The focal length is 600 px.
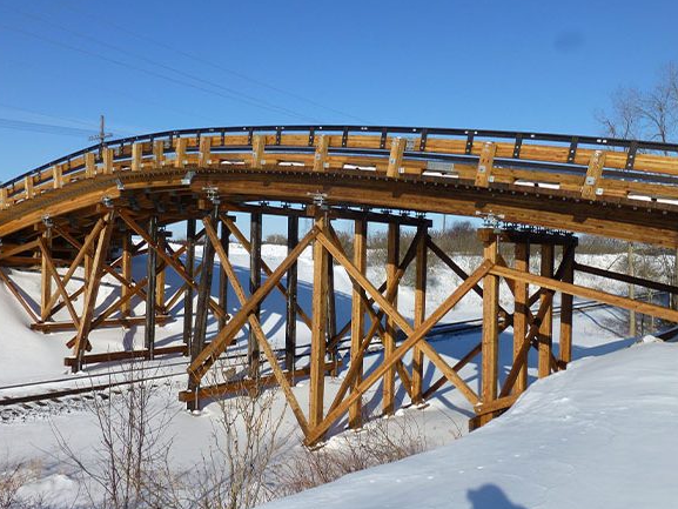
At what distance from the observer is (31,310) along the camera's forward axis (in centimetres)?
1648

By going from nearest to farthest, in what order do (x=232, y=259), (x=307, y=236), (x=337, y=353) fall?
(x=307, y=236) → (x=337, y=353) → (x=232, y=259)

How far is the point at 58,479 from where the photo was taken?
709 cm

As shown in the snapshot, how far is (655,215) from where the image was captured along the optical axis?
7.19 meters

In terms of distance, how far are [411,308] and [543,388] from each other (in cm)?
2280

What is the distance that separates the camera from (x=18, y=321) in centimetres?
1582

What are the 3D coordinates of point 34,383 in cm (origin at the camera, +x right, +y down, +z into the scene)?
(-632, 268, 1224)

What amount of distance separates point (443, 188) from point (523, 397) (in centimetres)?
342

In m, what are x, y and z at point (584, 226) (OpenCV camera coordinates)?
(3.09, -0.35, 7.60)

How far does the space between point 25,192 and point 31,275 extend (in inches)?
125

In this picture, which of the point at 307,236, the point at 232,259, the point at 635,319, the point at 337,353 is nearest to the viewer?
the point at 307,236

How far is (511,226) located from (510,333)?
12863mm

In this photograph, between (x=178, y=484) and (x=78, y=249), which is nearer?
(x=178, y=484)

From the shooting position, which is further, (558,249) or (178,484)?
(558,249)

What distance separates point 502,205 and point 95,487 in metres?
6.31

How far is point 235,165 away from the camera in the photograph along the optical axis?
10945 mm

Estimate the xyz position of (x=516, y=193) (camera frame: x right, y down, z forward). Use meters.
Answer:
(2.35, -0.81, 8.00)

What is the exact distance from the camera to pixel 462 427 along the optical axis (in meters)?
9.31

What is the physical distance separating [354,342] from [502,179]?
3595 mm

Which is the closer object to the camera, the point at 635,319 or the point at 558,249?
the point at 635,319

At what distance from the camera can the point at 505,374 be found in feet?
43.4

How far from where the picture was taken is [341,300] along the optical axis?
89.7 feet

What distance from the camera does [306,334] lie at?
19765 millimetres
